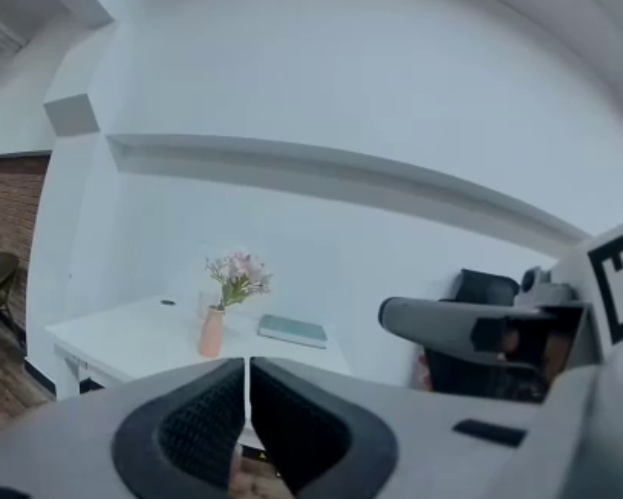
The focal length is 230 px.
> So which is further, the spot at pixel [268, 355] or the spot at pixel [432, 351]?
the spot at pixel [268, 355]
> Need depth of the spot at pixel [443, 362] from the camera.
16.4 centimetres
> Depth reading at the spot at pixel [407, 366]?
103.1 centimetres
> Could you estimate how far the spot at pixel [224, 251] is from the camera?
96.0 centimetres
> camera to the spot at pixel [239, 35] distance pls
84.7 centimetres
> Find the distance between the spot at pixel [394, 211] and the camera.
104.6 centimetres
